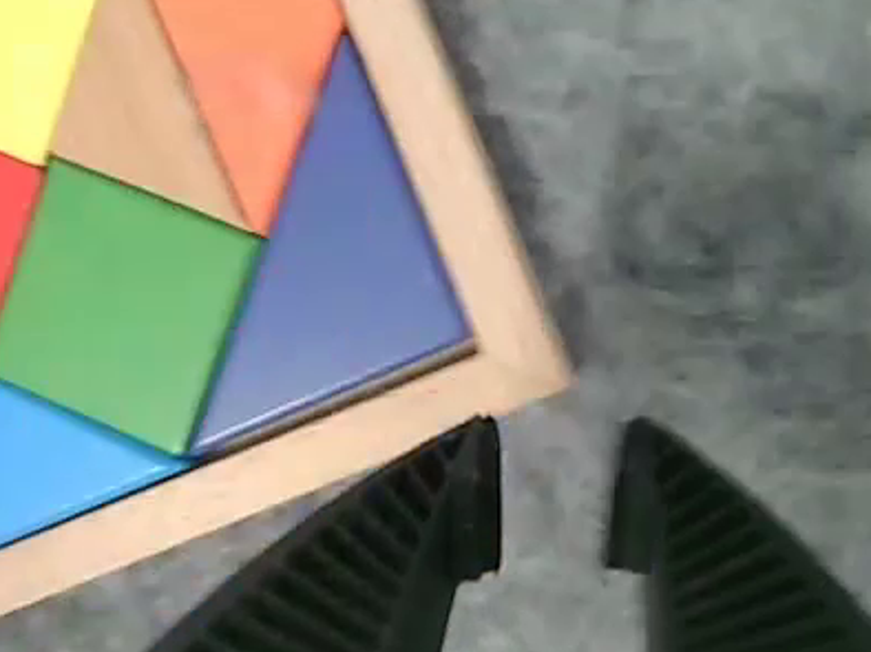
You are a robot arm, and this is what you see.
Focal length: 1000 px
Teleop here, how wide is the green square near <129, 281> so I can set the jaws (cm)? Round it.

4 cm or so.

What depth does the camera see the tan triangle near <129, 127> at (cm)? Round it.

Looks like 15 cm.

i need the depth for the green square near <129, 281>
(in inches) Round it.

6 in, roughly.

